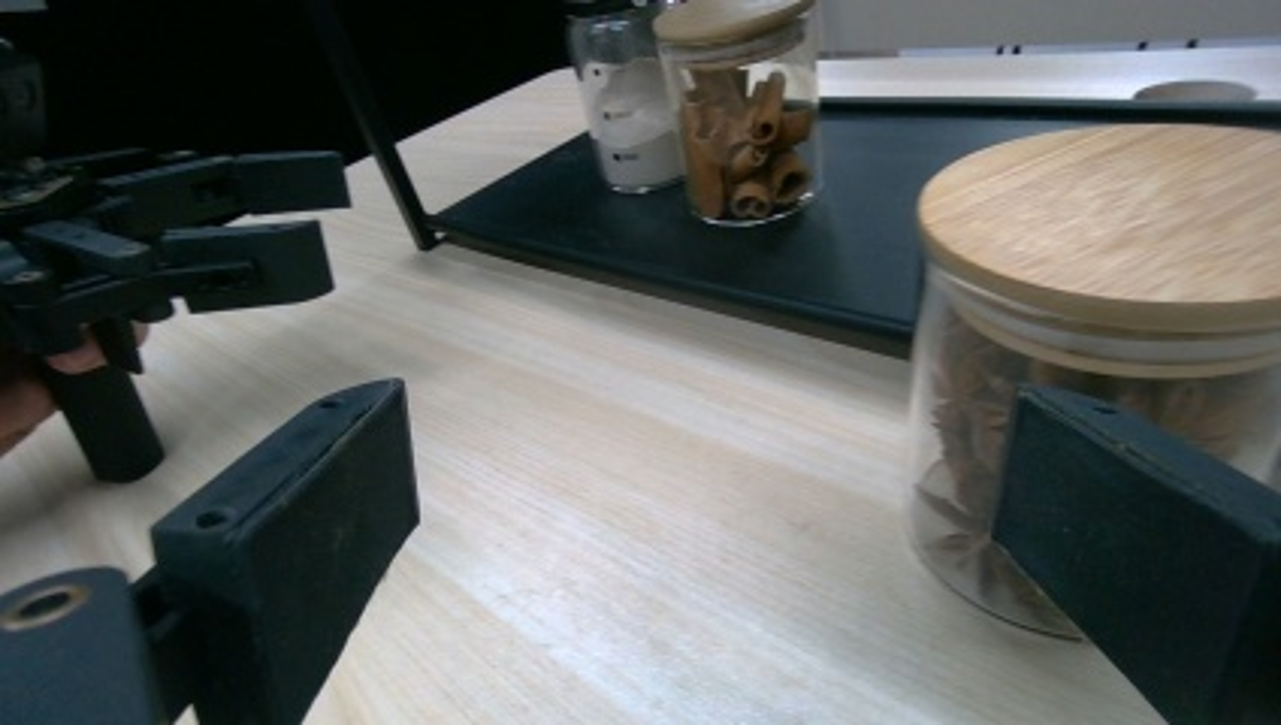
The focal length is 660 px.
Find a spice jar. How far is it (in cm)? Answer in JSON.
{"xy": [735, 46], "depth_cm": 26.1}
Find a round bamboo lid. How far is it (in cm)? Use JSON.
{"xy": [1110, 222], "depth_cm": 11.9}
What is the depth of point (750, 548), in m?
0.185
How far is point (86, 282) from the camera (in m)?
0.188
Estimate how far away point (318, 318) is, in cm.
33.8
